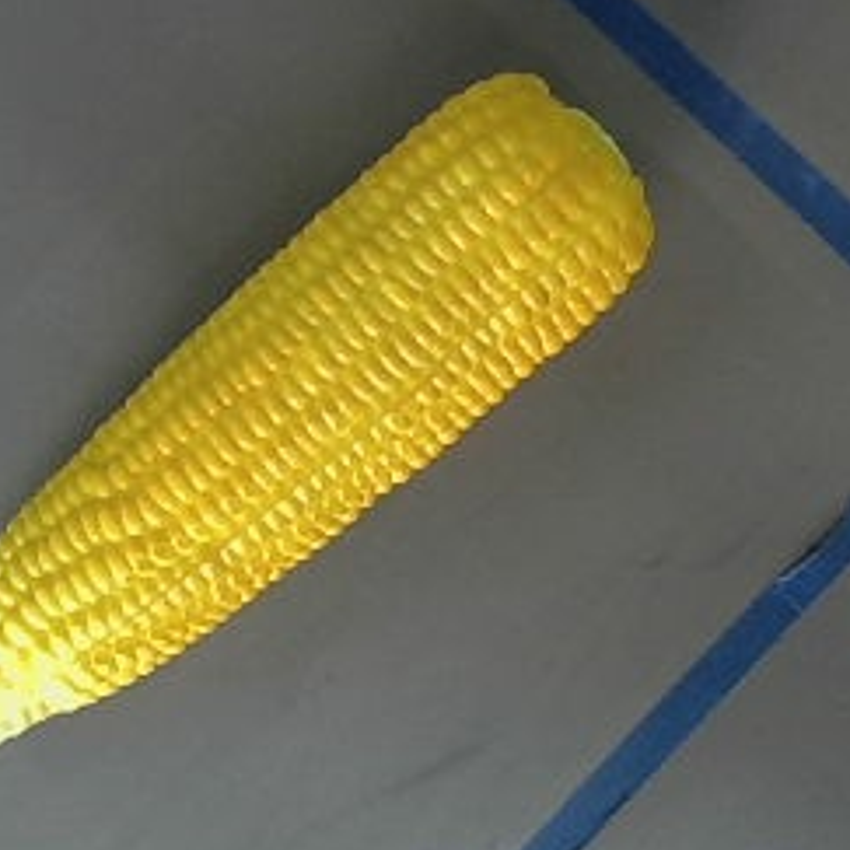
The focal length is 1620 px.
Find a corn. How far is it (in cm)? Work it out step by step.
Location: (491, 236)
Endpoints: (176, 351), (335, 533)
Size in pixels = √((335 − 176)² + (533 − 351)²) = 242 px
Real size ≈ 4.7 cm
Distance from the camera = focal length × real size / size in pixels = 1620 × 4.7 / 242 = 31.5 cm
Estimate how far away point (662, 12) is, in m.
0.339
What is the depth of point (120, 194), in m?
0.343
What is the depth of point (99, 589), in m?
0.307
